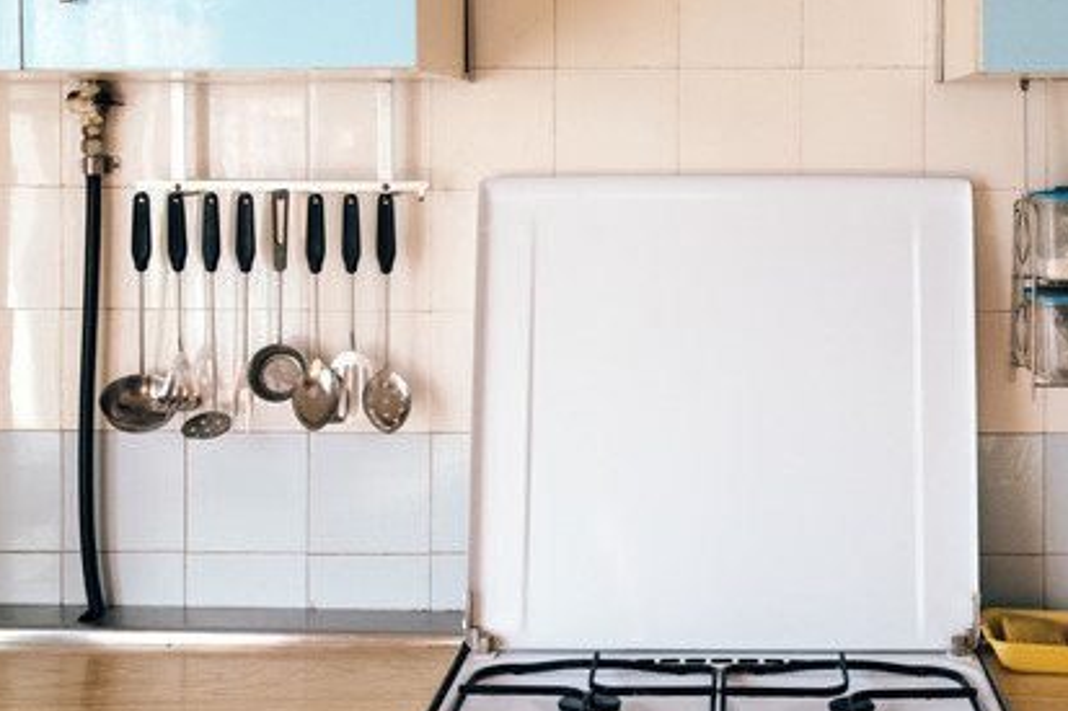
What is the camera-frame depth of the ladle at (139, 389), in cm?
198.4
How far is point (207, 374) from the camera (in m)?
1.973
